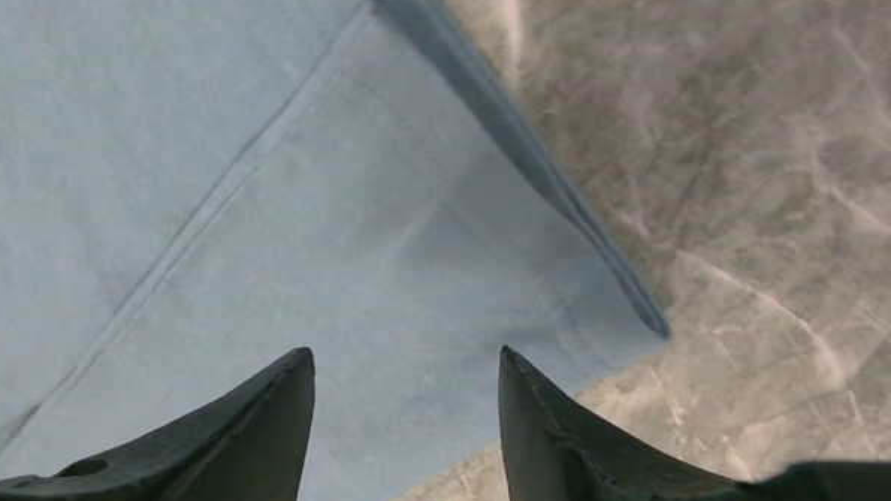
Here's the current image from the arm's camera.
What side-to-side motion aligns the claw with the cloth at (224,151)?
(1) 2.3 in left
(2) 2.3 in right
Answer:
(1) 2.3 in left
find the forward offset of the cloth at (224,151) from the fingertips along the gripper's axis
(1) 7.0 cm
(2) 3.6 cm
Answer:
(1) 7.0 cm
